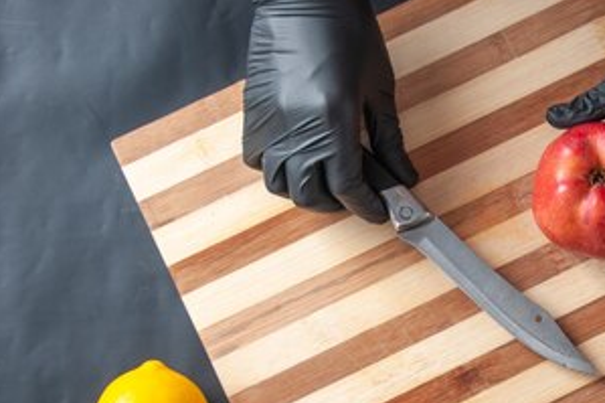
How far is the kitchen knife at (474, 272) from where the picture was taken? 105.6 centimeters
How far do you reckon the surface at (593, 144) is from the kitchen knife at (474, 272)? 11.0 centimeters
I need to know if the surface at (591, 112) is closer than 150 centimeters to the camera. Yes
